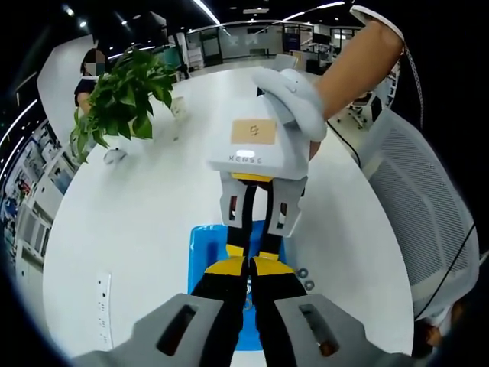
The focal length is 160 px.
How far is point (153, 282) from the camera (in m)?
0.20
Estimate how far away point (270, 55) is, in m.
4.51
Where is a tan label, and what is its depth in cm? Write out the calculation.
Location: (254, 131)
Edges: (231, 131), (275, 131)
Span in the image = 275 - 231 = 44 px
Physical span ~ 2.5 cm
Depth = focal length * physical span / span in the image = 160 * 2.5 / 44 = 9.1 cm
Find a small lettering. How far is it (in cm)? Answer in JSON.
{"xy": [246, 160], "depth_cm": 8.9}
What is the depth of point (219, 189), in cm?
31.8
